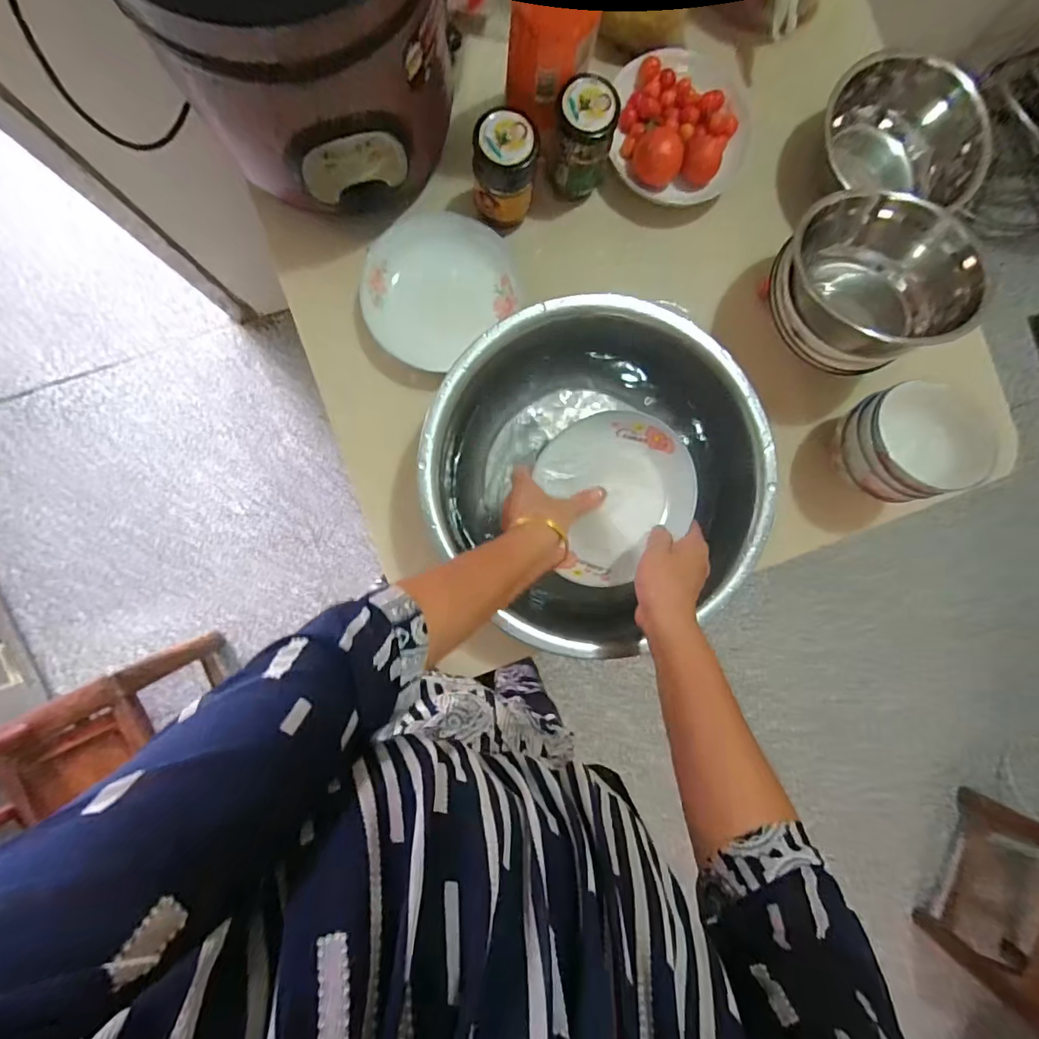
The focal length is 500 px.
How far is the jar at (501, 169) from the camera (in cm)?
51.8
